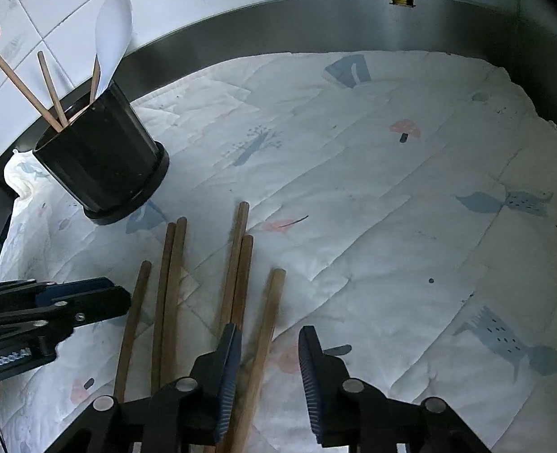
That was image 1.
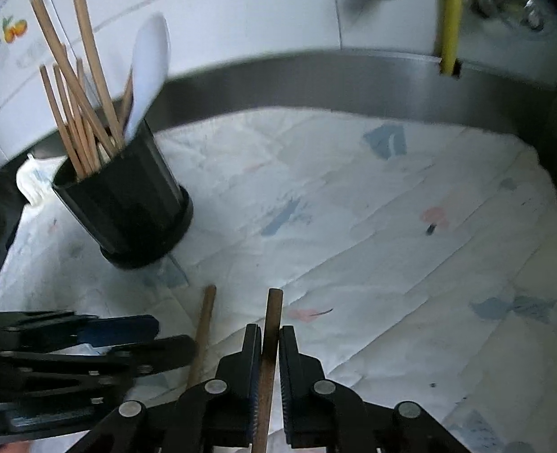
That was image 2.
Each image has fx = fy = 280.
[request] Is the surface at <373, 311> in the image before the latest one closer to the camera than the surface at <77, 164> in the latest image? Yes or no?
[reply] yes
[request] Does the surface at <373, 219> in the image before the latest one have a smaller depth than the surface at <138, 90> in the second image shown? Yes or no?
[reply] yes
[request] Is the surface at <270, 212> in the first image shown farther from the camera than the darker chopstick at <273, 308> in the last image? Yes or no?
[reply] yes
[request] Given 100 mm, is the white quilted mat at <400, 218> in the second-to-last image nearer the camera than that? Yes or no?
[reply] no
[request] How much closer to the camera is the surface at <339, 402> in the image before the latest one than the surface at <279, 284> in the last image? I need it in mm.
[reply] 141 mm
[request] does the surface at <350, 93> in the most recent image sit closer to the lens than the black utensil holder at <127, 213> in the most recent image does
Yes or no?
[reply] no
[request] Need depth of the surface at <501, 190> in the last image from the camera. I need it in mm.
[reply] 217 mm
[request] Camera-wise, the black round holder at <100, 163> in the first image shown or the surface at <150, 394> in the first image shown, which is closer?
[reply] the surface at <150, 394> in the first image shown
